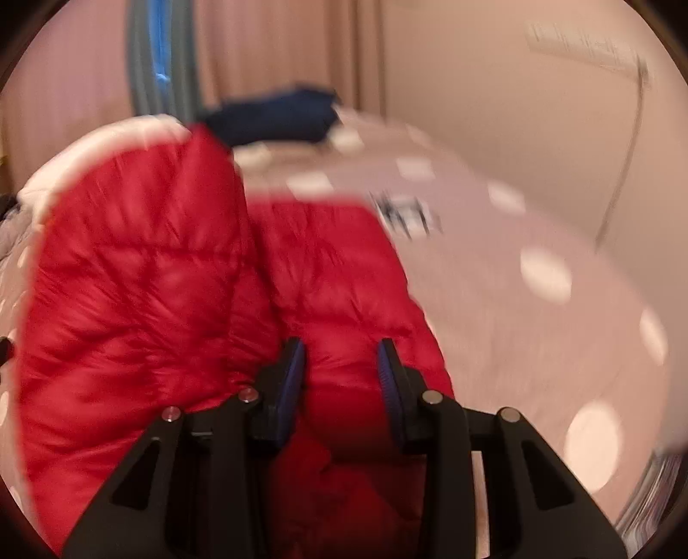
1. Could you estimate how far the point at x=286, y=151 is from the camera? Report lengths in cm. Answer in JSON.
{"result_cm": 45.1}
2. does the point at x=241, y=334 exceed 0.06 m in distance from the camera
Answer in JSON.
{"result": true}
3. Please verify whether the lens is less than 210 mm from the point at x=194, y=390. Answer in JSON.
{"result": true}
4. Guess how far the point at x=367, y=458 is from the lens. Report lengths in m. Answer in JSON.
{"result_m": 0.083}
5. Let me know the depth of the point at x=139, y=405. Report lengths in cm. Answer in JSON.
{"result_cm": 7.4}
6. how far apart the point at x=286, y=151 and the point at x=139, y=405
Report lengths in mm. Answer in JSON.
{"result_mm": 480}
